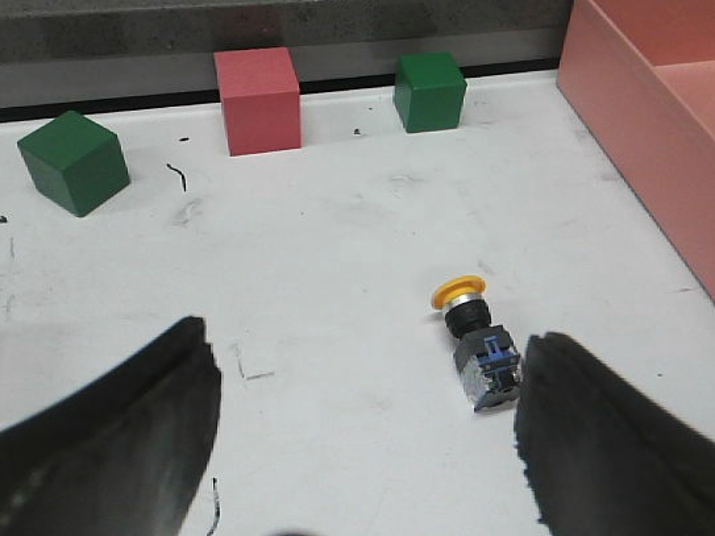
[INFO] the point at (670, 531) observed depth: 7 centimetres
[INFO] measured depth of the point at (404, 377): 41 centimetres
[INFO] the point at (665, 465) distance from lens: 7 centimetres
[INFO] depth at the point at (282, 386): 40 centimetres
[INFO] deeper of the point at (618, 428) and the point at (435, 325): the point at (435, 325)
[INFO] depth to the point at (123, 262): 46 centimetres
